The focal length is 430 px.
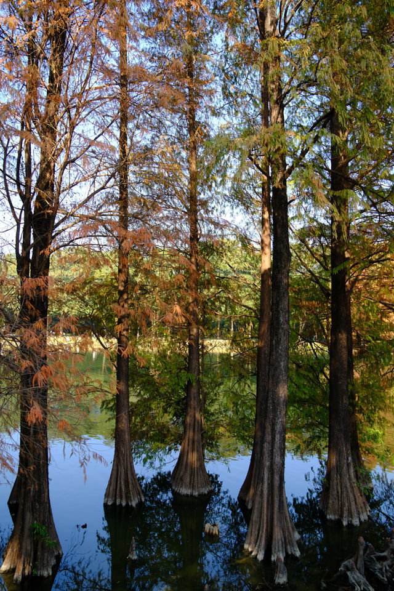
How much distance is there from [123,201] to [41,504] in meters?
5.73

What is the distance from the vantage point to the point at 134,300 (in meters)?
9.91

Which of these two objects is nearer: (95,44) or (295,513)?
(95,44)

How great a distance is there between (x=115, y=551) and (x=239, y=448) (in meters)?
7.17

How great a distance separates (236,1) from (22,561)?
10546mm

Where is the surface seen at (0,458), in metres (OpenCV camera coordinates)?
(-1.87, 1.55, 4.10)

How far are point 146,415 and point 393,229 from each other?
7.64m

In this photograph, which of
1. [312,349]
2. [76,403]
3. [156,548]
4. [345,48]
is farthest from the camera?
[312,349]

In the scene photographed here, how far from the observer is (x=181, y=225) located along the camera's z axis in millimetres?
10117

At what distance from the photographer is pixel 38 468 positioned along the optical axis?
21.0 feet

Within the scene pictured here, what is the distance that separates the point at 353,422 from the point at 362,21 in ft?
25.1

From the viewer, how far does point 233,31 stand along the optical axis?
28.4 ft

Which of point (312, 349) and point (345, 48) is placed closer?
point (345, 48)

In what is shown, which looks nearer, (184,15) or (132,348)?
(132,348)

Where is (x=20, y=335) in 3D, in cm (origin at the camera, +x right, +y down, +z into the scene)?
(-179, 41, 436)

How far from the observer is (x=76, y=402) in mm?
5004

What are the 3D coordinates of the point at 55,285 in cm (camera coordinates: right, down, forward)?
(-240, -16, 732)

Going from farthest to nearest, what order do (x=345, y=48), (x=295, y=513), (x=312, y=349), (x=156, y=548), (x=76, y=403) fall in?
(x=312, y=349)
(x=295, y=513)
(x=156, y=548)
(x=345, y=48)
(x=76, y=403)

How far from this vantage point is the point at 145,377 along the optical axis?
11258mm

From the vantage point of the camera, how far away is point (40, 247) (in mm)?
6660

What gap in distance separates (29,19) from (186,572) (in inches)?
346

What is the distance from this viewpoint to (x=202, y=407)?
38.8 ft

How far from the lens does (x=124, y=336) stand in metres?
9.25
